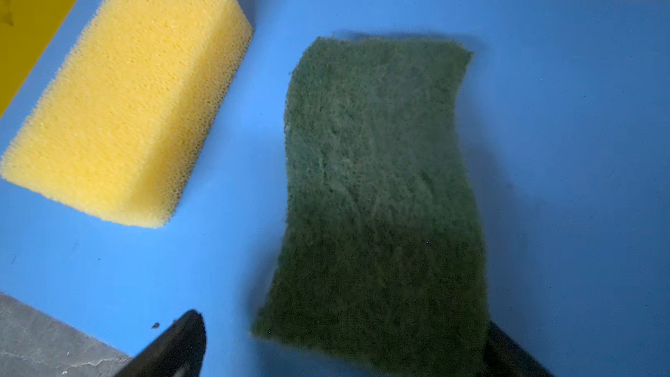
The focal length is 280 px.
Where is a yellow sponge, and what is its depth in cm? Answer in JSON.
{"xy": [126, 97], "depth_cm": 12.1}
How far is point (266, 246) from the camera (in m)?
0.119
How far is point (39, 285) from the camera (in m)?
0.130
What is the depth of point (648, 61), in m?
0.118
